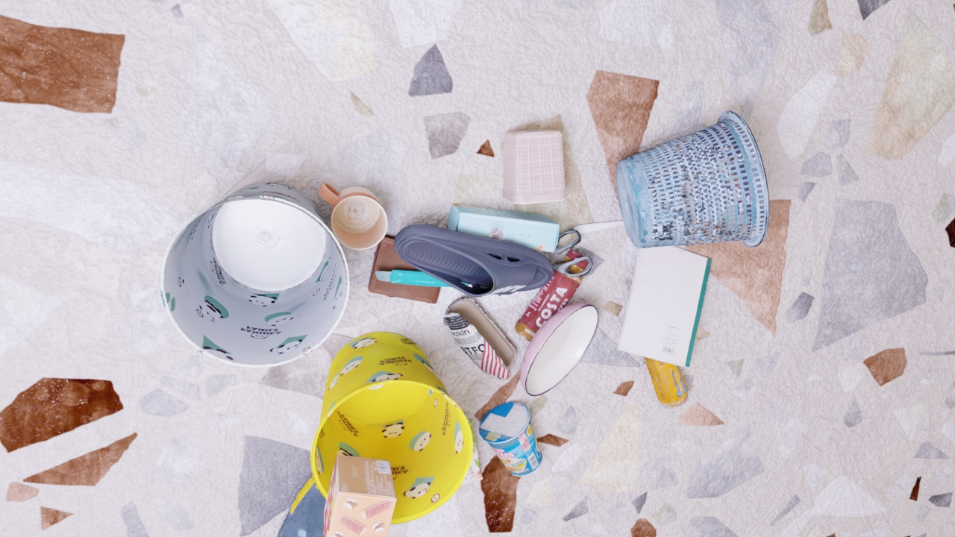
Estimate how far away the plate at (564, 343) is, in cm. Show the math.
Opposite edges: (593, 305), (525, 391)
Physical span ≈ 19.1 cm
Span in pixels = √((593 − 525)² + (391 − 305)²) = 110 px
Focal length ≈ 680 px
Distance from the camera = focal length × physical span / span in pixels = 680 × 19.1 / 110 = 118.1 cm
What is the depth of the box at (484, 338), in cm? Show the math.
Opposite edges: (449, 305), (510, 376)
Physical span ≈ 16.3 cm
Span in pixels = √((510 − 449)² + (376 − 305)²) = 94 px
Distance from the camera = focal length × physical span / span in pixels = 680 × 16.3 / 94 = 117.9 cm
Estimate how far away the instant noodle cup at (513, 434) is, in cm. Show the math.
Opposite edges: (490, 409), (537, 467)
Physical span ≈ 13.6 cm
Span in pixels = √((537 − 490)² + (467 − 409)²) = 75 px
Distance from the camera = focal length × physical span / span in pixels = 680 × 13.6 / 75 = 123.3 cm
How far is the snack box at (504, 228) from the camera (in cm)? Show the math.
Opposite edges: (449, 211), (558, 237)
Physical span ≈ 18.5 cm
Span in pixels = √((558 − 449)² + (237 − 211)²) = 112 px
Distance from the camera = focal length × physical span / span in pixels = 680 × 18.5 / 112 = 112.3 cm
